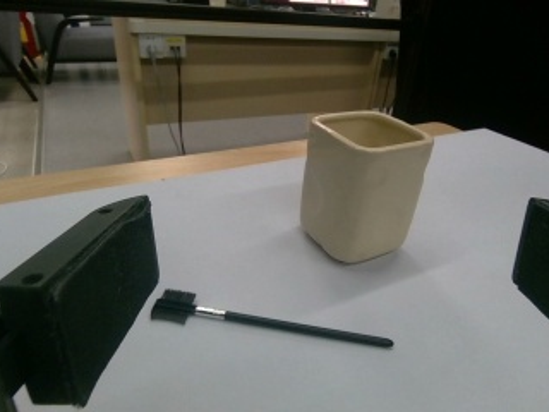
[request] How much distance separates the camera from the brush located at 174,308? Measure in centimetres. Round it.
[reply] 26 cm
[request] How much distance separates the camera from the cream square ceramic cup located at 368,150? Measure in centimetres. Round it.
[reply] 26 cm
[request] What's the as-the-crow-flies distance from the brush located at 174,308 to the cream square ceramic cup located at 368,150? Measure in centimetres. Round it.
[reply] 17 cm
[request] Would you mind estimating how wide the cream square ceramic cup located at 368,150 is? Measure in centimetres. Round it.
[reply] 10 cm
